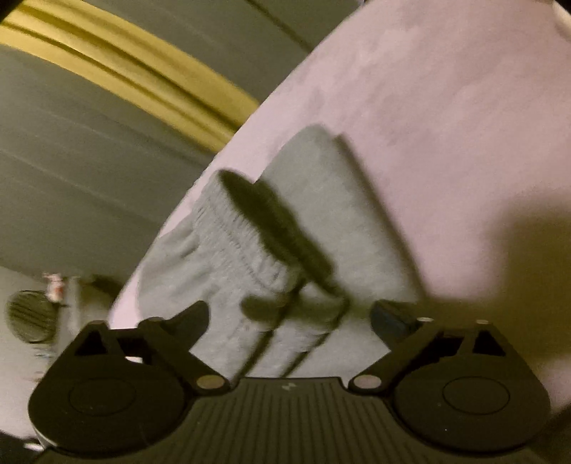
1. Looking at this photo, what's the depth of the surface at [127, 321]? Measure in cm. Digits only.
62.5
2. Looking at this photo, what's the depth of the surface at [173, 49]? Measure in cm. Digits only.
78.3
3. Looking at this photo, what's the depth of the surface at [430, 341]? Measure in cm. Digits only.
7.0
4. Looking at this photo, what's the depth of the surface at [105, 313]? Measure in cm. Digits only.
143.7
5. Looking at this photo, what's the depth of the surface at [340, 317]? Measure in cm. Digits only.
15.5
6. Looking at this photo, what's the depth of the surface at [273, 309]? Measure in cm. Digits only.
16.5
